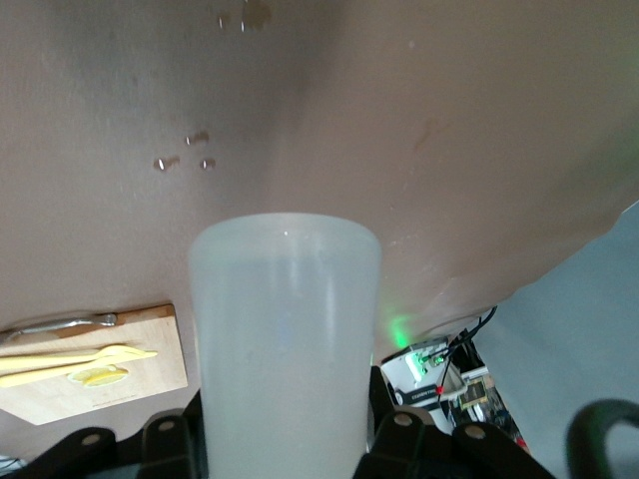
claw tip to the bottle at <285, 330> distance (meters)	0.063
